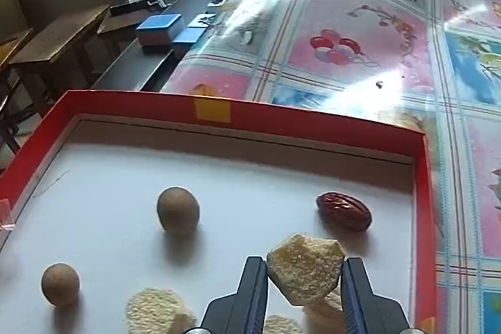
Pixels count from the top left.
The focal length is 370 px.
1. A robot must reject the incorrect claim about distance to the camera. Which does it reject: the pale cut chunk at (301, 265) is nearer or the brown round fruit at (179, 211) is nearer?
The brown round fruit is nearer.
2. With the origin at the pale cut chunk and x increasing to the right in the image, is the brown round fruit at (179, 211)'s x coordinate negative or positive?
Negative.
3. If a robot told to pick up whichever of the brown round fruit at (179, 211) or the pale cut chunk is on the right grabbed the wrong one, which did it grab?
The brown round fruit.
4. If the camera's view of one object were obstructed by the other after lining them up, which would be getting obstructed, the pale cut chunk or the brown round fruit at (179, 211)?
The brown round fruit.
